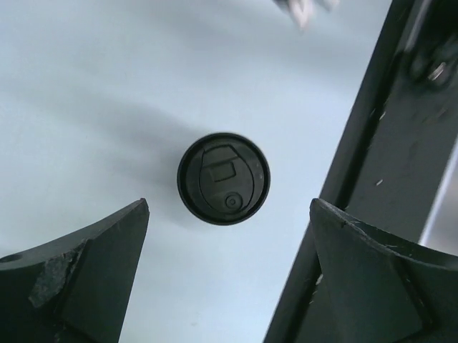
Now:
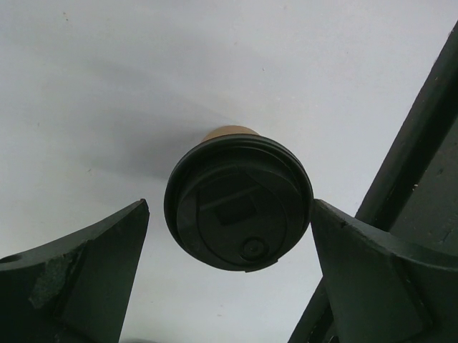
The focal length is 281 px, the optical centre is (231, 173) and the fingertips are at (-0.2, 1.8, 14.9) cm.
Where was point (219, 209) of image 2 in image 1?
[213, 169]
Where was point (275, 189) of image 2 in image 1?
[248, 159]
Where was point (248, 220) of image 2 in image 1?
[231, 180]
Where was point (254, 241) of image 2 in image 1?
[233, 197]
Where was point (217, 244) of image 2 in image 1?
[210, 195]
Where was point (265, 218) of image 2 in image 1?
[241, 179]
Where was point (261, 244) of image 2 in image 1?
[238, 199]
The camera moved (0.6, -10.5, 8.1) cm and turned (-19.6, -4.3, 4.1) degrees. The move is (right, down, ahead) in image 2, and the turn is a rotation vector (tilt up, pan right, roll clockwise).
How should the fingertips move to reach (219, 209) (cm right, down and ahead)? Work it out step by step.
Same point in image 1: (213, 169)
Lens distortion: small
Without the rotation = (213, 169) rotated by (19.6, 4.3, -4.1) degrees = (230, 69)
Shift in y = 69 - 209 = -140 px
Pixels from centre = 69 - 173 = -104 px
Depth = (focal length × move down - pixels from centre × move ahead) / shift = (281 × (-10.5) - (-104) × 8.1) / (-140) = (-2950.5 - (-842.4)) / (-140) = -2108.1 / (-140) = 15.1 cm
Right of the camera = (x - centre x) × depth / focal length = (219 - 231) × 15.1 / 281 = -0.6 cm
Down from the camera = (y - centre y) × depth / focal length = (209 - 173) × 15.1 / 281 = 1.9 cm
Offset = (right, down, depth) - fingertips = (-0.6, 1.9, 15.1) - (-0.2, 1.8, 14.9) = (-0.4, 0.1, 0.2) cm
Would closing now pinch that exact spot? yes
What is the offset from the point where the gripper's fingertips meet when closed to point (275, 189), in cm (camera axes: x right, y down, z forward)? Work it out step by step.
Same point in image 1: (248, 159)
Lens distortion: small
Without the rotation = (248, 159) rotated by (19.6, 4.3, -4.1) degrees = (267, 54)
Shift in y = 54 - 189 = -135 px
Pixels from centre = 54 - 173 = -119 px
Depth = (focal length × move down - pixels from centre × move ahead) / shift = (281 × (-10.5) - (-119) × 8.1) / (-135) = (-2950.5 - (-963.9)) / (-135) = -1986.6 / (-135) = 14.7 cm
Right of the camera = (x - centre x) × depth / focal length = (275 - 231) × 14.7 / 281 = 2.3 cm
Down from the camera = (y - centre y) × depth / focal length = (189 - 173) × 14.7 / 281 = 0.8 cm
Offset = (right, down, depth) - fingertips = (2.3, 0.8, 14.7) - (-0.2, 1.8, 14.9) = (2.5, -1.0, -0.2) cm
Would closing now pinch that exact spot? maybe
